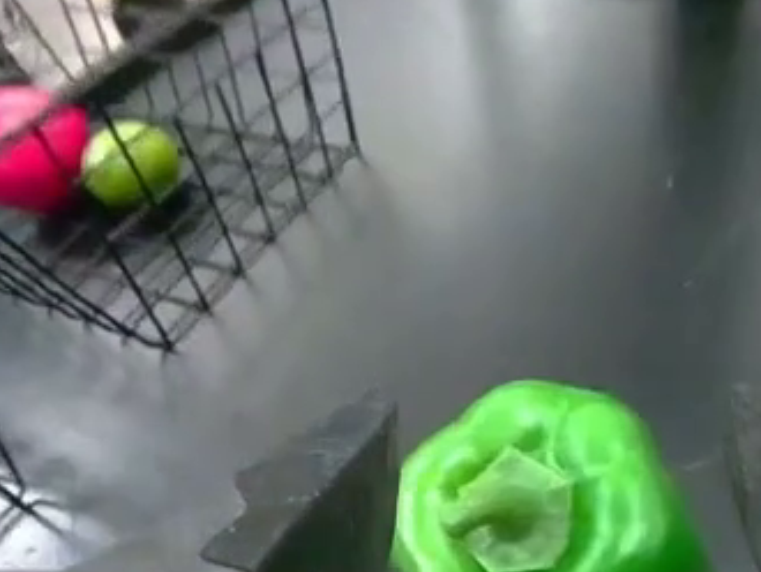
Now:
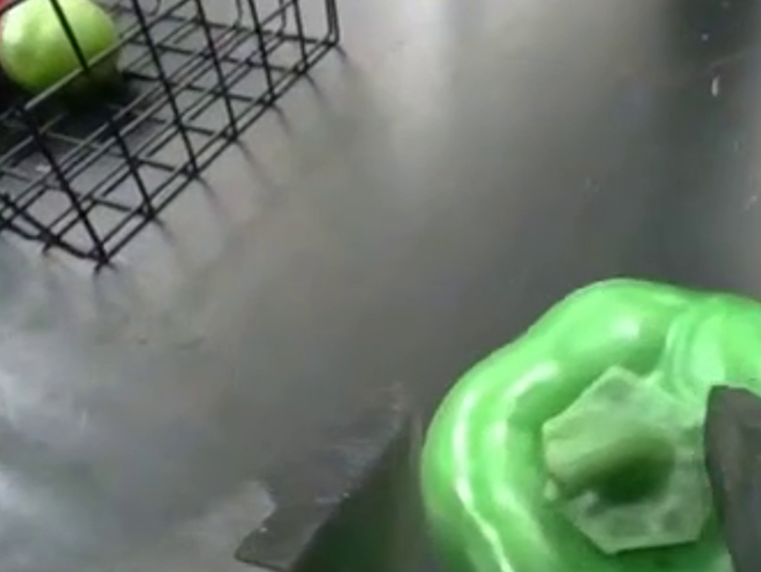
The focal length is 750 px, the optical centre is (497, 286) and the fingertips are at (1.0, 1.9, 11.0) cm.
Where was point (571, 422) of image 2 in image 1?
[478, 487]
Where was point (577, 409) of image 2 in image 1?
[484, 477]
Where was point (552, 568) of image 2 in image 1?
out of view
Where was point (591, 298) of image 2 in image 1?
[502, 395]
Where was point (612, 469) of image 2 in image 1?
[501, 520]
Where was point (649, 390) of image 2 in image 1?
[532, 464]
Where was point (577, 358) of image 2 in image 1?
[487, 440]
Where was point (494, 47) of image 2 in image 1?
[497, 149]
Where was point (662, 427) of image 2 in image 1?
[538, 491]
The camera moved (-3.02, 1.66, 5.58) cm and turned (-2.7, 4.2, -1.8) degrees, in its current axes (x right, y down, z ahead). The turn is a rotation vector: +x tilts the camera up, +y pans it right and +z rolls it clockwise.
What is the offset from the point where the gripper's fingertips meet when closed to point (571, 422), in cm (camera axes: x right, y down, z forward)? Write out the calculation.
Match in image 1: (478, 487)
Lens distortion: small
With the camera's turn undone = (478, 487) rotated by (2.7, -4.2, 1.8) degrees = (418, 449)
Disparity in x = 418 - 571 = -153 px
Pixels from centre = 418 - 497 = -79 px
Depth = (focal length * move right - pixels from centre * move ahead) / disparity = (750 * (-3.02) - (-79) * 5.58) / (-153) = (-2265 - (-440.82)) / (-153) = -1824.18 / (-153) = 11.9 cm
Right of the camera = (x - centre x) * depth / focal length = (571 - 497) * 11.9 / 750 = 1.2 cm
Down from the camera = (y - centre y) * depth / focal length = (422 - 286) * 11.9 / 750 = 2.2 cm
From the fingertips = (right, down, depth) - fingertips = (1.2, 2.2, 11.9) - (1.0, 1.9, 11.0) = (0.2, 0.3, 0.9) cm
Between the fingers? maybe
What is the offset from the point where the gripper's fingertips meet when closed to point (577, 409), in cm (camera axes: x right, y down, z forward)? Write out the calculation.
Match in image 1: (484, 477)
Lens distortion: small
With the camera's turn undone = (484, 477) rotated by (2.7, -4.2, 1.8) degrees = (424, 439)
Disparity in x = 424 - 577 = -153 px
Pixels from centre = 424 - 497 = -73 px
Depth = (focal length * move right - pixels from centre * move ahead) / disparity = (750 * (-3.02) - (-73) * 5.58) / (-153) = (-2265 - (-407.34)) / (-153) = -1857.66 / (-153) = 12.1 cm
Right of the camera = (x - centre x) * depth / focal length = (577 - 497) * 12.1 / 750 = 1.3 cm
Down from the camera = (y - centre y) * depth / focal length = (409 - 286) * 12.1 / 750 = 2.0 cm
From the fingertips = (right, down, depth) - fingertips = (1.3, 2.0, 12.1) - (1.0, 1.9, 11.0) = (0.3, 0.1, 1.1) cm
Between the fingers? maybe
